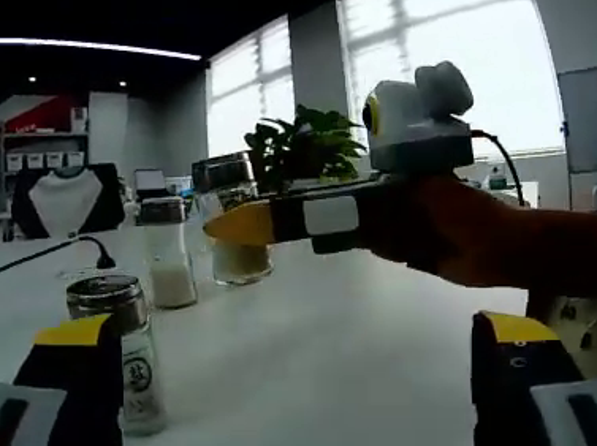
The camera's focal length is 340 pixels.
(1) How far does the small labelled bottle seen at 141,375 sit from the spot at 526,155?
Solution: 2.30 m
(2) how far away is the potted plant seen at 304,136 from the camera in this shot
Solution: 1.00 m
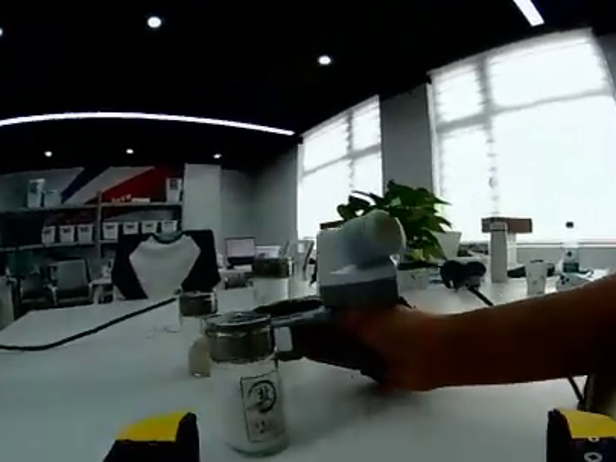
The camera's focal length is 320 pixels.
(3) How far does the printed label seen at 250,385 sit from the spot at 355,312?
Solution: 0.11 m
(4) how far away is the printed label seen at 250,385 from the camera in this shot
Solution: 0.17 m
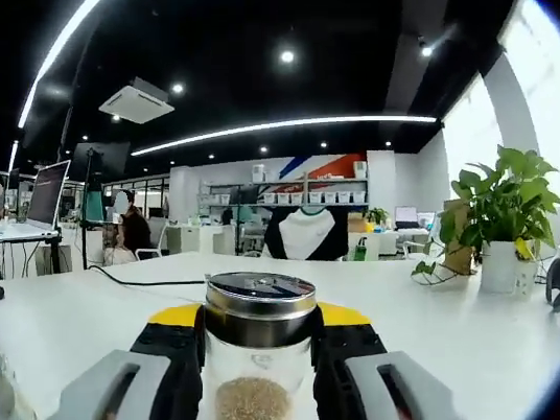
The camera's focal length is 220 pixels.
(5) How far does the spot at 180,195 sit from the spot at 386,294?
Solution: 5.49 m
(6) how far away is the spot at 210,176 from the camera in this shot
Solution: 5.62 m
